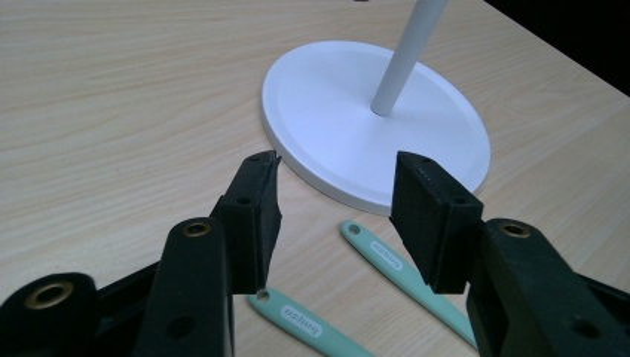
**Question:** Measure point x=176, y=82 to point x=184, y=139, straight line. Give it in cm. Leave out the unit.
**Answer:** 6.4

**Question:** If I'm looking through this camera, how far away is point x=398, y=243? Give it in cm. Leave out the unit.
**Answer:** 22.3

**Question:** In this image, is point x=513, y=76 over 23 cm away from the camera? (Y/N)
**Answer:** Y

**Question:** What distance is there between point x=398, y=243 and point x=222, y=37? Give it in cm. Leave out the unit.
**Answer:** 25.8

**Question:** Depth check: is point x=184, y=139 in front of point x=222, y=37 from the camera's point of view? (Y/N)
**Answer:** Y

**Question:** Checking: how far is point x=176, y=82 from my camera right now? Give it in cm. Leave out the unit.
**Answer:** 26.9

**Question:** Given point x=452, y=185 and point x=294, y=262, return the one closer to the camera.
**Answer:** point x=452, y=185

**Question:** Estimate, in the real 3D scene, the distance from point x=513, y=76 to point x=452, y=185. Give it in cm. Leave out the unit.
**Answer:** 40.6

